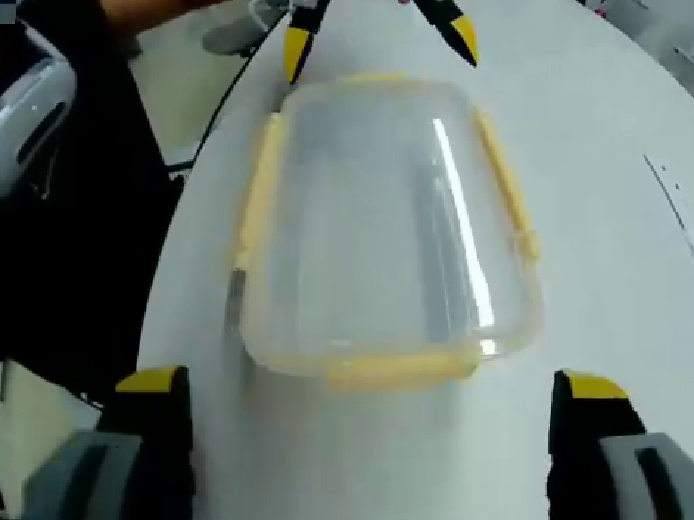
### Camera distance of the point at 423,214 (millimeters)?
Maybe 245 millimeters.

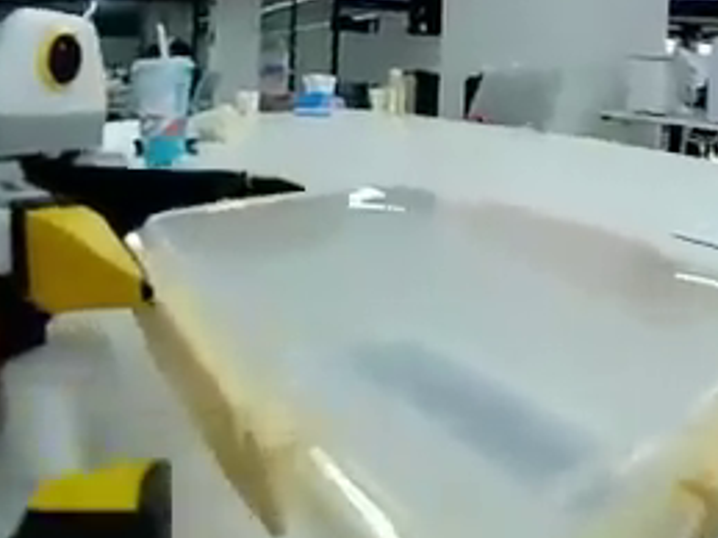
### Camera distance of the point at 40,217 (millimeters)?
Maybe 157 millimeters.

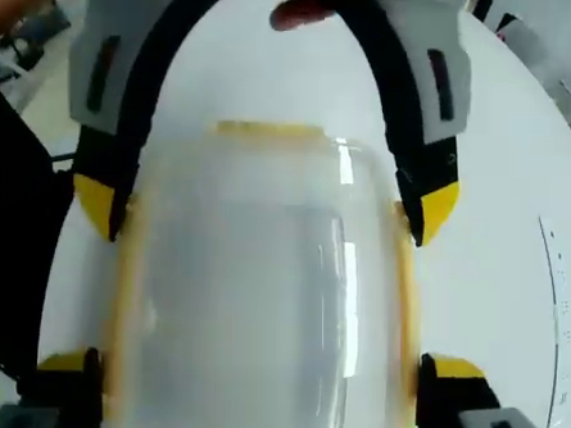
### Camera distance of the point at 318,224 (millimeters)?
Maybe 220 millimeters.

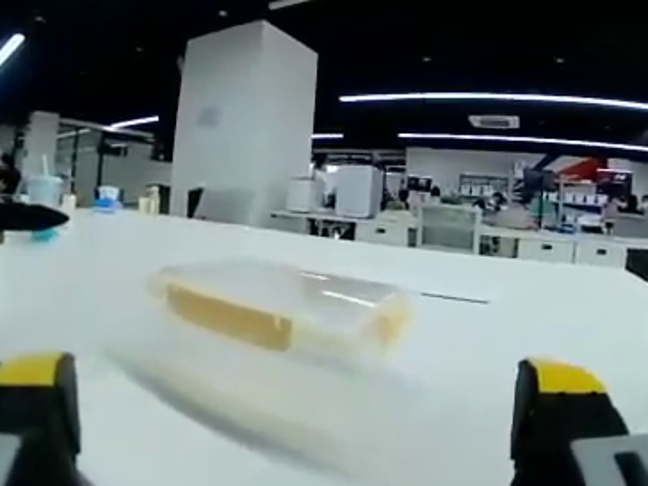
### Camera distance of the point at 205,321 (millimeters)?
Maybe 264 millimeters.

